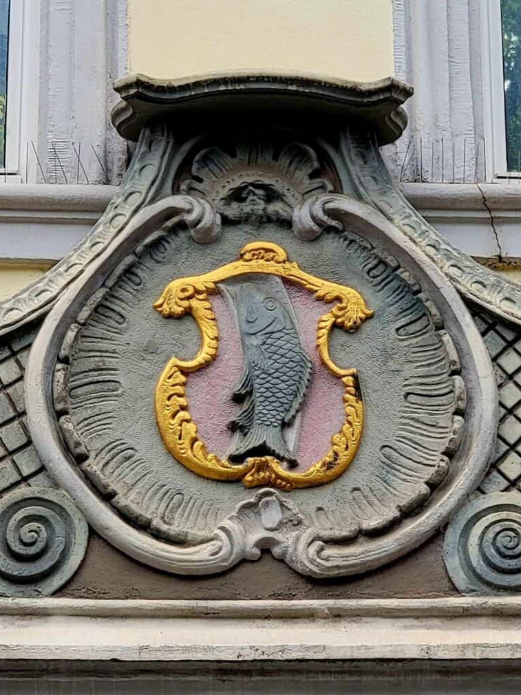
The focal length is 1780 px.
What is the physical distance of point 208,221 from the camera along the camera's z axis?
537 cm

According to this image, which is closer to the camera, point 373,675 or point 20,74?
point 373,675

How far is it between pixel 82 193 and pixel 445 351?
1.22 metres

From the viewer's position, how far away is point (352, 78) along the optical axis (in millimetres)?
5690

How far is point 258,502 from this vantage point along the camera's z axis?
16.6ft

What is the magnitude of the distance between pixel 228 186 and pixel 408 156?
64 centimetres

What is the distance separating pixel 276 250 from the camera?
5394 millimetres

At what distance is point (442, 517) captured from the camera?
5.06 metres

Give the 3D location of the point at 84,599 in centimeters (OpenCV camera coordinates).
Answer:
(-49, 70, 495)

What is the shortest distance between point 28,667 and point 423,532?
45.8 inches

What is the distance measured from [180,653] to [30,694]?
0.42 meters

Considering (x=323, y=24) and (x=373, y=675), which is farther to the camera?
(x=323, y=24)

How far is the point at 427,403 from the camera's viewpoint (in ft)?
17.2

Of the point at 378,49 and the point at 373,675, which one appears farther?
the point at 378,49

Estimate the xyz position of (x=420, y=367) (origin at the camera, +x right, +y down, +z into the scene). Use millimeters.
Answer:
(474, 58, 5297)

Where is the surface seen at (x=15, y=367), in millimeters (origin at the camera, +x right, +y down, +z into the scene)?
(-715, 57, 5203)

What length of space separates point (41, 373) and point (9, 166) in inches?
35.6

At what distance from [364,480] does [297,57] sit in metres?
1.43

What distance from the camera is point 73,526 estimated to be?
501 cm

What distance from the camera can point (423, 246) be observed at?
539 cm

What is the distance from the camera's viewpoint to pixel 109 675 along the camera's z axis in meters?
4.81
